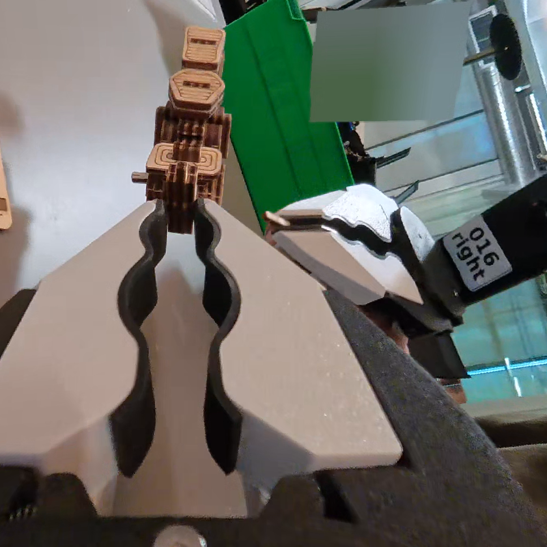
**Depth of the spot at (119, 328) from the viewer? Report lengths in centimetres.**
I'd estimate 8.1 cm.

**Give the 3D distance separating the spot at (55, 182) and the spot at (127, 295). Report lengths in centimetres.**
It comes to 9.2 cm.

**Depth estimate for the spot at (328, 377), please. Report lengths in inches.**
Depth: 3.2 in.

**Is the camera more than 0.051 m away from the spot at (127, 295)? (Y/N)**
Y

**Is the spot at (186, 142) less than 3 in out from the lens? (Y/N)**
N

